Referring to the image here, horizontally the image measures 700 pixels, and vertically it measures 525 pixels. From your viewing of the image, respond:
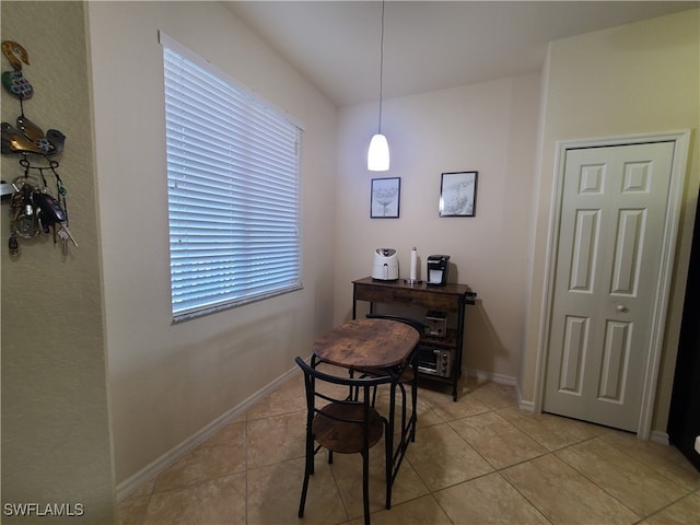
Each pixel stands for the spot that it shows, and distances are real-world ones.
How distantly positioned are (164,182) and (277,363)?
5.69 feet

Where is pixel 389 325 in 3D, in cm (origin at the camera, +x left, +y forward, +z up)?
(-27, 186, -42)

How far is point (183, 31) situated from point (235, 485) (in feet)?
8.54

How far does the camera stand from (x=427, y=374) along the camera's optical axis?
2.49m

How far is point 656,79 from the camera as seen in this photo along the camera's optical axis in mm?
1814

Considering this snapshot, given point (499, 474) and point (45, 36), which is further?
point (499, 474)

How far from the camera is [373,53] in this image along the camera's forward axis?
221 centimetres

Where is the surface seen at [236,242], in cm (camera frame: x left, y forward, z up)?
(85, 209, 15)

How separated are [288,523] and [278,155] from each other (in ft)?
8.11

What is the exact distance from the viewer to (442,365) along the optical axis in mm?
2443

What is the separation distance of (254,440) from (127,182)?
5.81 ft

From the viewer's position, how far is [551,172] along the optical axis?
2111 millimetres

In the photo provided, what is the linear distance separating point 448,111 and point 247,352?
2907 millimetres

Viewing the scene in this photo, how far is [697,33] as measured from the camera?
1724mm

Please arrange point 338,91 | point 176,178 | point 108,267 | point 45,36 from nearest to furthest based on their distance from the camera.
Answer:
point 45,36 < point 108,267 < point 176,178 < point 338,91

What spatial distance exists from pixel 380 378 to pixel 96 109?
1.75 metres

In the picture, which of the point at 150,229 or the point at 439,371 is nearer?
the point at 150,229

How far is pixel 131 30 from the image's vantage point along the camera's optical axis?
1359mm

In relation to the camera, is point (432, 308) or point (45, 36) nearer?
point (45, 36)

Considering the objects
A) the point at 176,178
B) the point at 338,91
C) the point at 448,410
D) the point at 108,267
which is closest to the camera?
the point at 108,267

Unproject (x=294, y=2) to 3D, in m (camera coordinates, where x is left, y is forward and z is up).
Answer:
(0.35, 1.74, 1.63)

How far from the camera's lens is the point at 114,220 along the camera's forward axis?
1.36 meters

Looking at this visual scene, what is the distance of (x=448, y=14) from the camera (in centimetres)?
180
